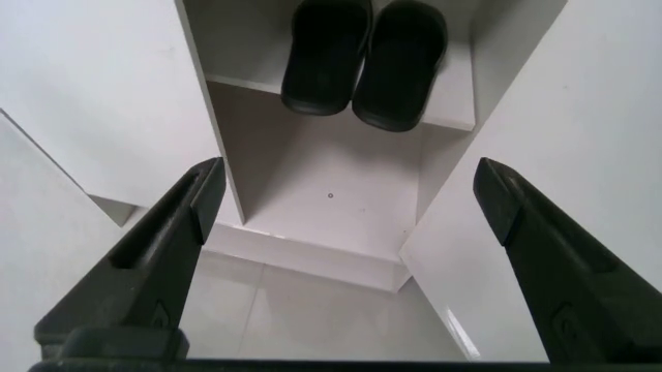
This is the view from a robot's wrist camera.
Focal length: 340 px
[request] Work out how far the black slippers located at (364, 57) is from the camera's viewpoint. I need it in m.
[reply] Looks like 0.335 m.
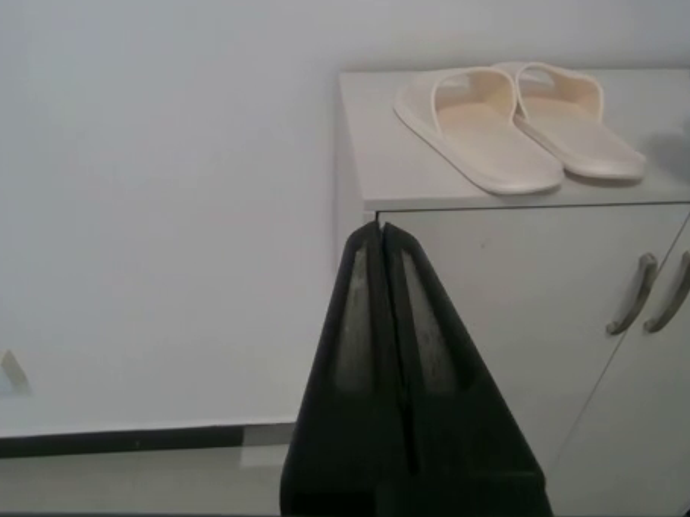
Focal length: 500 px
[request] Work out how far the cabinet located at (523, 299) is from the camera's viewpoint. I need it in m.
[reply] Looks like 0.356 m.
